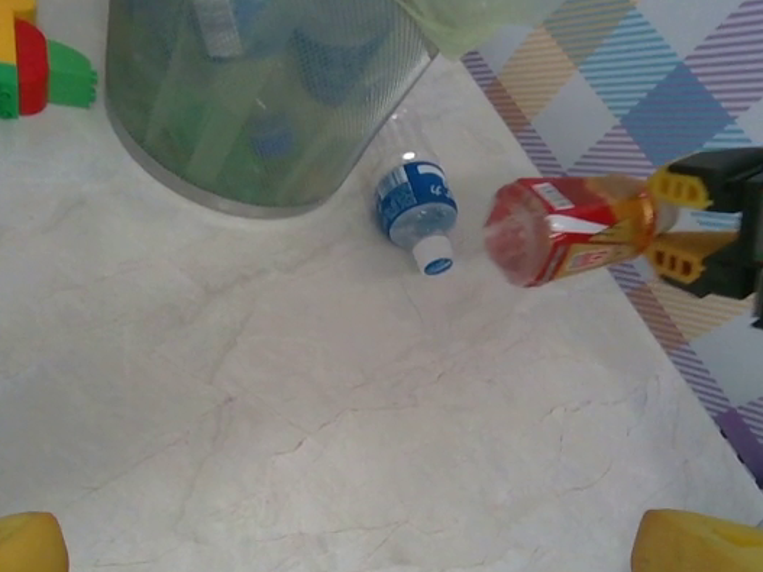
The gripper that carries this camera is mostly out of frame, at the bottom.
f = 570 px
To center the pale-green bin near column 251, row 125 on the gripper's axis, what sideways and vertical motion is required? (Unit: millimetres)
left 60 mm; up 30 mm
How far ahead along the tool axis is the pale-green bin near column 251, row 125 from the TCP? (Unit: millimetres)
322 mm
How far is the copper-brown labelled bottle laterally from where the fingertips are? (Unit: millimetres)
right 124 mm
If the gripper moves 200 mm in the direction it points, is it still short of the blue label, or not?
yes
